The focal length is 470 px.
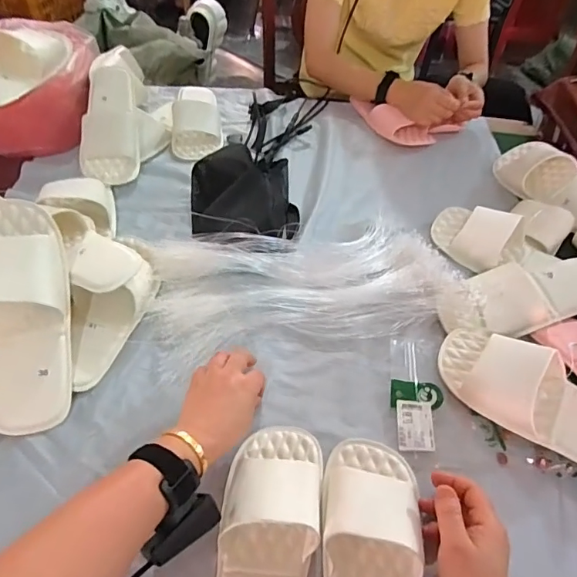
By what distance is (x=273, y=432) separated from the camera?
522mm

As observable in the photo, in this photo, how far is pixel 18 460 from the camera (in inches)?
20.23

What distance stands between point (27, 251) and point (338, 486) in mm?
430

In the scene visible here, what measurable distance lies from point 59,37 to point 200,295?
60.4 cm

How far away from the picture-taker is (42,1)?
223.8cm

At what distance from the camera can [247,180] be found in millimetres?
728

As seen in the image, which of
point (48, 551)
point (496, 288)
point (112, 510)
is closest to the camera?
point (48, 551)

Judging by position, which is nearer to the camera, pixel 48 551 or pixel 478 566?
pixel 48 551

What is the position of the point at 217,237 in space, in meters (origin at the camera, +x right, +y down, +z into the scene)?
(-0.101, -0.072, 0.669)

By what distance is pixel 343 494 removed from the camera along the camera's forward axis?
45.7cm

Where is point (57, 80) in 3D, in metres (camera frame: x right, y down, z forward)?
(-0.390, -0.351, 0.794)

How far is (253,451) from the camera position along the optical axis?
0.510 meters

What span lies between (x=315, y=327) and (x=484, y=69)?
831mm

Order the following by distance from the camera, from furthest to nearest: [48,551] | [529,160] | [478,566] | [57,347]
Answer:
[529,160] > [57,347] > [478,566] > [48,551]

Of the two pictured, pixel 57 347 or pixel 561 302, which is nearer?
pixel 57 347

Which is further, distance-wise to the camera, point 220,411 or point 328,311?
point 328,311

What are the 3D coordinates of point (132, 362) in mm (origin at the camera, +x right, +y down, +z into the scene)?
(-197, 93, 592)

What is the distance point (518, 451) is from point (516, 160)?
0.535m

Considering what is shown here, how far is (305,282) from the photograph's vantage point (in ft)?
2.259

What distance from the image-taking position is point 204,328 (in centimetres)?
61.3

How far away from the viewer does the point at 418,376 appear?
58.1cm

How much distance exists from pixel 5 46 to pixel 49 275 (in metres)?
0.489

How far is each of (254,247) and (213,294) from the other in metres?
0.088
